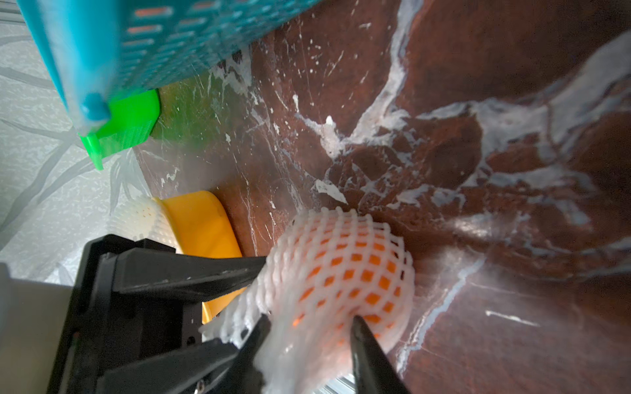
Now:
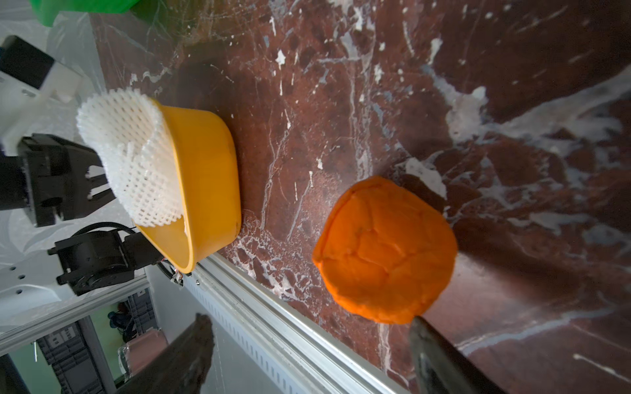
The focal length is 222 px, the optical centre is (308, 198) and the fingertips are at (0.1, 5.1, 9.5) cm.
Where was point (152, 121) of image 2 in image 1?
[154, 213]
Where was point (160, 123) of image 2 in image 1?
[160, 213]
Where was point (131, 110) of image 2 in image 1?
[142, 211]
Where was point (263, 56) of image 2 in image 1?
[219, 140]
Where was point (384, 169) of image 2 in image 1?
[306, 194]
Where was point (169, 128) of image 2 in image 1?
[166, 214]
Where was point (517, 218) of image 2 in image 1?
[391, 203]
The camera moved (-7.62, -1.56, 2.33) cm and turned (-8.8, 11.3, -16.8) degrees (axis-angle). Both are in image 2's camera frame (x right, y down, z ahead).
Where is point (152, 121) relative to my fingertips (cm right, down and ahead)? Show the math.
Match in image 1: (154, 213)
Lens distortion: small
Corrected for the turn = (154, 213) rotated by (8.8, -11.3, 16.8) degrees = (83, 117)
Shift in x = 83 − 152 = -69 px
Pixels from centre = 83 − 308 = -225 px
Depth = (focal length × move right − pixels from centre × move ahead) / shift = (222 × (-7.62) − (-225) × 2.33) / (-69) = (-1691.64 − (-524.25)) / (-69) = -1167.39 / (-69) = 16.9 cm
Right of the camera ≈ -11.8 cm
Down from the camera ≈ -5.5 cm
From the fingertips = (right, down, depth) − fingertips = (-11.8, -5.5, 16.9) − (0.1, 5.1, 9.5) = (-11.9, -10.6, 7.4) cm
Between the fingers? no
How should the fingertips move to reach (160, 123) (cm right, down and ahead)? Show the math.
Match in image 1: (160, 213)
Lens distortion: small
Corrected for the turn = (160, 213) rotated by (8.8, -11.3, 16.8) degrees = (91, 119)
Shift in x = 91 − 160 = -69 px
Pixels from centre = 91 − 308 = -217 px
Depth = (focal length × move right − pixels from centre × move ahead) / shift = (222 × (-7.62) − (-217) × 2.33) / (-69) = (-1691.64 − (-505.61)) / (-69) = -1186.03 / (-69) = 17.2 cm
Right of the camera ≈ -11.5 cm
Down from the camera ≈ -5.3 cm
From the fingertips = (right, down, depth) − fingertips = (-11.5, -5.3, 17.2) − (0.1, 5.1, 9.5) = (-11.6, -10.4, 7.7) cm
Between the fingers? no
